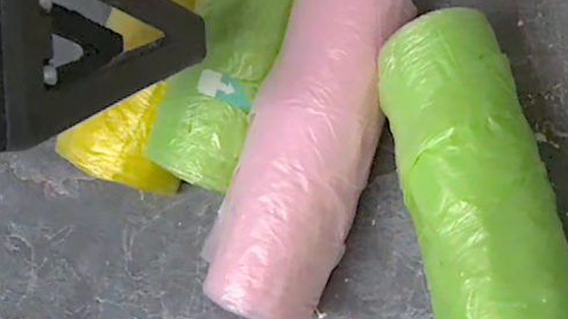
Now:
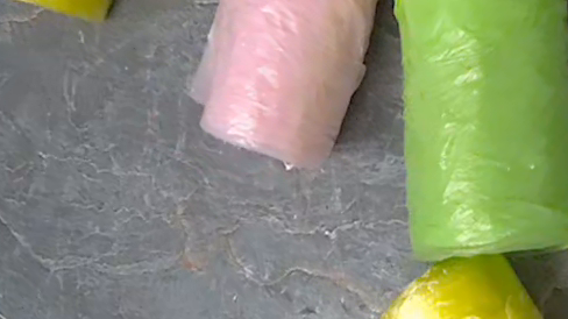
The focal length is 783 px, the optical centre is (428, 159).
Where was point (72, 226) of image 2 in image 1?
out of view
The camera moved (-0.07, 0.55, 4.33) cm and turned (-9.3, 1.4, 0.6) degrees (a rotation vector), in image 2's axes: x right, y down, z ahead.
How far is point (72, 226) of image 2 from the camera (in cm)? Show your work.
Match in image 1: out of view, so can't triangulate
Estimated depth ≈ 34.4 cm
